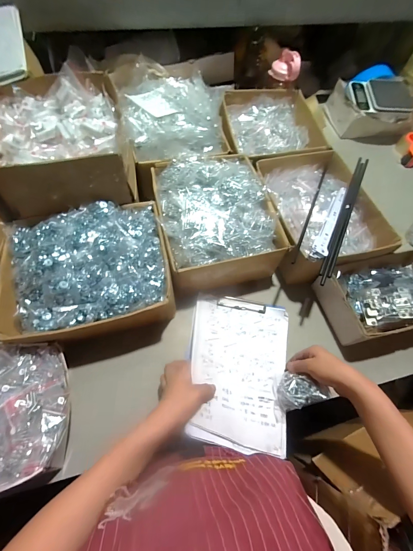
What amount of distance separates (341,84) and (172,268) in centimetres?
98.7

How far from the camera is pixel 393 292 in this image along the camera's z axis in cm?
58.4

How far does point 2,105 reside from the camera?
22.25 inches

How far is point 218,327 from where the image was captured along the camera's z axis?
56.7 centimetres

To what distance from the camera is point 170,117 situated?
26.80 inches

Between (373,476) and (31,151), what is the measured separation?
0.899m

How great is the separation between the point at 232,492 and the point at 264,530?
0.049 meters

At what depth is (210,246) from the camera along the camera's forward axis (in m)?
0.536

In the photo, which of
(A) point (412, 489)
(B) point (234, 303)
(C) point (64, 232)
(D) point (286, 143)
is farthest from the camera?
(D) point (286, 143)

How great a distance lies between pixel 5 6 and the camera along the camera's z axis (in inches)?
23.81

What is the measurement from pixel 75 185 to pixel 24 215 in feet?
0.416

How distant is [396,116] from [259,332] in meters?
0.948

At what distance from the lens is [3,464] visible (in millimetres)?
390

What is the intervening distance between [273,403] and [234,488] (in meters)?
0.265

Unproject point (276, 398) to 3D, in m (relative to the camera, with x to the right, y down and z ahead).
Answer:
(0.140, 0.246, 0.514)

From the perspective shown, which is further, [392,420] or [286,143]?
[286,143]

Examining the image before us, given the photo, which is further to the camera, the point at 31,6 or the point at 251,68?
the point at 251,68

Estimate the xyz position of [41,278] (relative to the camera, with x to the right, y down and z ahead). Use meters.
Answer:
(-0.306, 0.006, 0.478)

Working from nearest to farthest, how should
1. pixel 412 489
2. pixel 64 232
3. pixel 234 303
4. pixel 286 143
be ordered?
pixel 412 489 < pixel 64 232 < pixel 234 303 < pixel 286 143

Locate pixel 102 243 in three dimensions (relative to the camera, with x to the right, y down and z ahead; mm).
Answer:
(-202, -63, 499)

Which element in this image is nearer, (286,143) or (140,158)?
(140,158)

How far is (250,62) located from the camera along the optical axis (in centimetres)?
85.3

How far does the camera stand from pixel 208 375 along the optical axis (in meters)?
0.486
